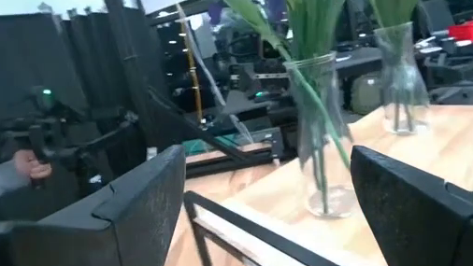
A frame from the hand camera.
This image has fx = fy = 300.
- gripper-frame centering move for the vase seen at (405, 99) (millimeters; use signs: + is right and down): 199, 76
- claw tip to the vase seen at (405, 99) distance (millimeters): 348
